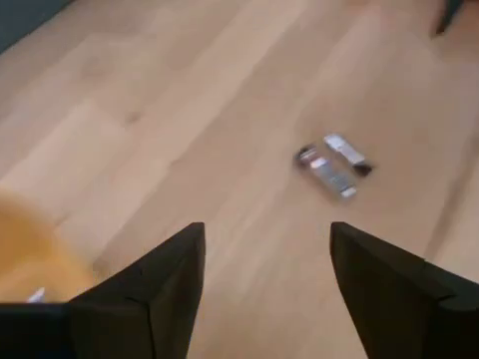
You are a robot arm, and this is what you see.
lateral delta fingertips to the silvery battery at pixel (310,160)
I need it in millimetres. Tell me briefly. -> Something like 44 millimetres right.
would 70 millimetres of forward travel leave the gripper short of the silvery battery at pixel (310,160) -> Yes
